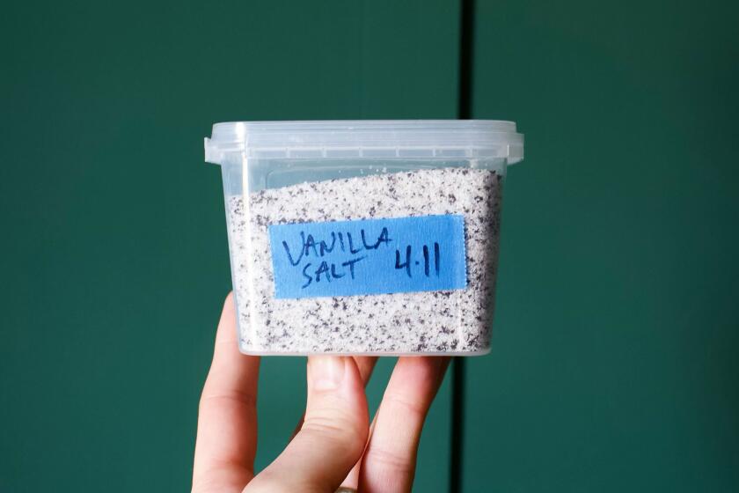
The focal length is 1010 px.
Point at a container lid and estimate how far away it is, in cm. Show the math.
Pixel: (366, 138)
Edge pixels: (205, 141), (522, 138)
Size in pixels = √((522 - 205)² + (141 - 138)²) = 317 px
Actual size ≈ 10.9 cm
Distance = focal length × actual size / size in pixels = 1010 × 10.9 / 317 = 34.7 cm
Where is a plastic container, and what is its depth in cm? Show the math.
Pixel: (363, 233)
Edge pixels: (229, 233), (495, 233)
Size in pixels = 495 - 229 = 266 px
Actual size ≈ 9.1 cm
Distance = focal length × actual size / size in pixels = 1010 × 9.1 / 266 = 34.6 cm
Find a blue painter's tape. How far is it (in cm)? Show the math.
Pixel: (368, 256)
Edge pixels: (273, 261), (464, 253)
Size in pixels = √((464 - 273)² + (261 - 253)²) = 191 px
Actual size ≈ 6.5 cm
Distance = focal length × actual size / size in pixels = 1010 × 6.5 / 191 = 34.4 cm
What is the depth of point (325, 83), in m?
0.512
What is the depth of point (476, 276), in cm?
34.6
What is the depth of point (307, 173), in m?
0.347
